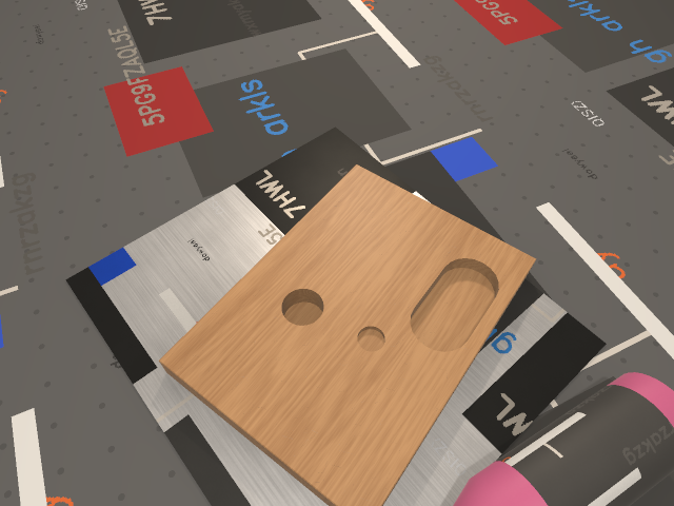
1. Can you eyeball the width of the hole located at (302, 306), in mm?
27
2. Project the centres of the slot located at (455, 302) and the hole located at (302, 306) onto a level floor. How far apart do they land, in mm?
100
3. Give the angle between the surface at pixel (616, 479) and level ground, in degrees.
27
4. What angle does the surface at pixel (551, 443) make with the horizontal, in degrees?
42
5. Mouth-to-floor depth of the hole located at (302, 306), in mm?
18
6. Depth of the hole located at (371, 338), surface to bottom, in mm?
4
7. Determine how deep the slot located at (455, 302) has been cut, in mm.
12
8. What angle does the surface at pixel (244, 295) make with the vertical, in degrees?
90
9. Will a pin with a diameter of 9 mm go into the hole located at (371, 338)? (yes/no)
yes
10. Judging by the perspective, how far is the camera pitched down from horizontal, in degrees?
55
